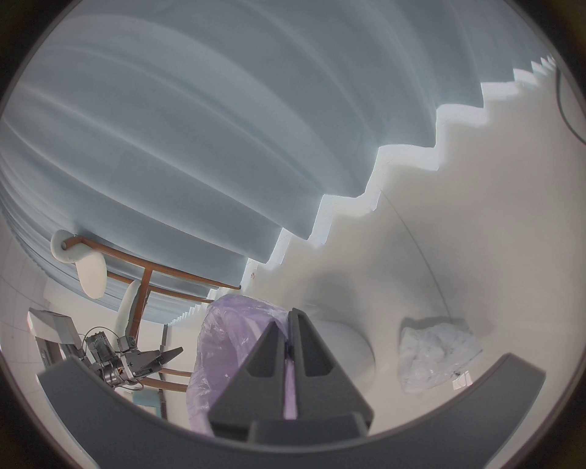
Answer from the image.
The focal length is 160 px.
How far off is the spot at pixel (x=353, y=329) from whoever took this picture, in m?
0.273 meters
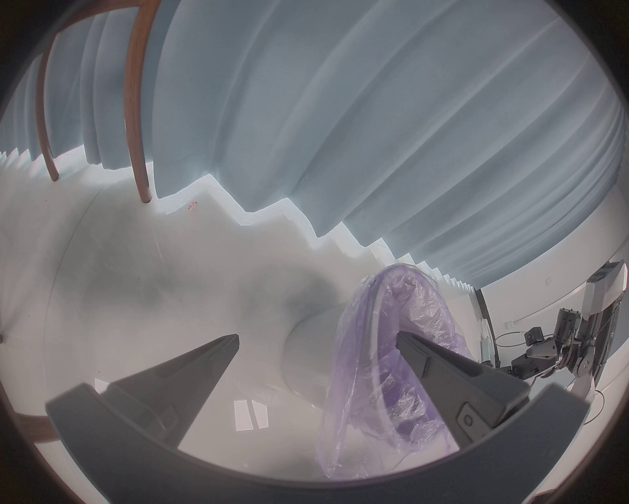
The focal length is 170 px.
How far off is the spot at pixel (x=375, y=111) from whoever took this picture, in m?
0.256 meters
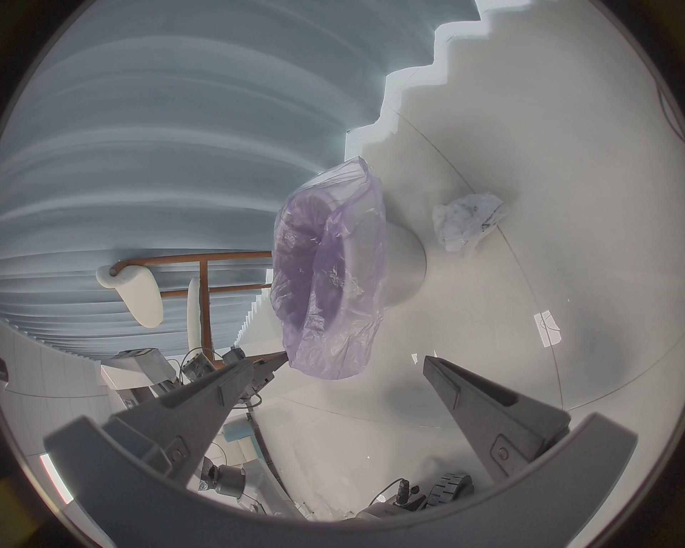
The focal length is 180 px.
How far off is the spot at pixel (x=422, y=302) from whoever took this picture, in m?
0.374 meters
